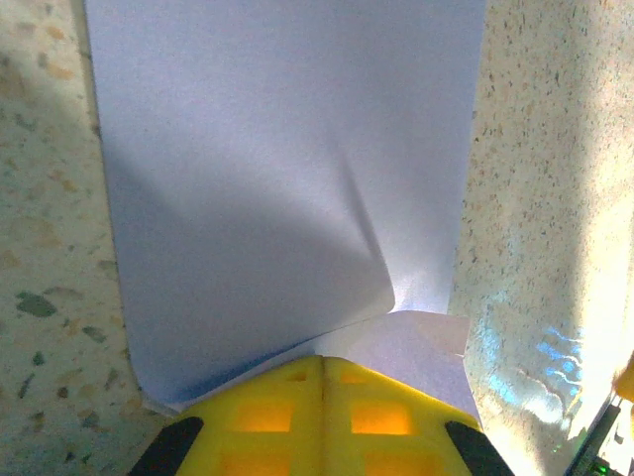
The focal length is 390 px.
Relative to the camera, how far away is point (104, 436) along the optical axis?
6.4cm

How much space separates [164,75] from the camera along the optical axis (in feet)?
0.198

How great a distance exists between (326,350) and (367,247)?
28 millimetres

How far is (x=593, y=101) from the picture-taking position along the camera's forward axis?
19.5 centimetres

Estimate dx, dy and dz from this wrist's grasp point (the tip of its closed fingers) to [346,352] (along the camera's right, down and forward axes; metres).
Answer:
(0.006, -0.005, 0.007)

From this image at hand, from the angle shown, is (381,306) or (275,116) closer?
(275,116)

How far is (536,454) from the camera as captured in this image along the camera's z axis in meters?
0.244

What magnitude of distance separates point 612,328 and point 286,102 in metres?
0.384

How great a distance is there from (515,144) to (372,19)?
0.283 feet

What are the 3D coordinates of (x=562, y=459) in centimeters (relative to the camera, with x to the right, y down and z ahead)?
(19.1, 17.3, 29.8)

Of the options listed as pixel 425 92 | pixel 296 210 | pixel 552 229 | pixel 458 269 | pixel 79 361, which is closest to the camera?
pixel 79 361

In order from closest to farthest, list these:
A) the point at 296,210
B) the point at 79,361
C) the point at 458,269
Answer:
the point at 79,361, the point at 296,210, the point at 458,269

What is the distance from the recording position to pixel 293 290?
0.282 ft

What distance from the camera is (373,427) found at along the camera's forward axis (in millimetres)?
73

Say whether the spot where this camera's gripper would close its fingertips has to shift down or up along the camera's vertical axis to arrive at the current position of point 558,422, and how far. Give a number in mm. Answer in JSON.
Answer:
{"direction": "down", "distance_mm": 95}

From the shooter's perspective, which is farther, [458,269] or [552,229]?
[552,229]

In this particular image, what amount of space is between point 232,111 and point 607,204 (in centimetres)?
27.3

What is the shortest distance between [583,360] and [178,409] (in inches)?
12.42

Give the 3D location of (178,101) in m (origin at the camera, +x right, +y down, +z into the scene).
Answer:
(-0.022, -0.022, 0.062)

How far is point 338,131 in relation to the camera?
86 mm

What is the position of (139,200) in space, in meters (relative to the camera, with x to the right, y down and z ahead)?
(-0.028, -0.006, 0.061)

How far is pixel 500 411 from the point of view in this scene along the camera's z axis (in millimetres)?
186

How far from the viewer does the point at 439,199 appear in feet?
0.385

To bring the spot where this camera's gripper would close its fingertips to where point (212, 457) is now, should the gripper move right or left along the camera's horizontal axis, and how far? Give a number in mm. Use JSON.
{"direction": "left", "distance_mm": 16}

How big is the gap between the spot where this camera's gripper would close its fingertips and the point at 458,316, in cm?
5.7

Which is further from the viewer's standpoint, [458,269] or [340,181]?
[458,269]

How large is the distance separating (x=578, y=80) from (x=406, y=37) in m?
0.129
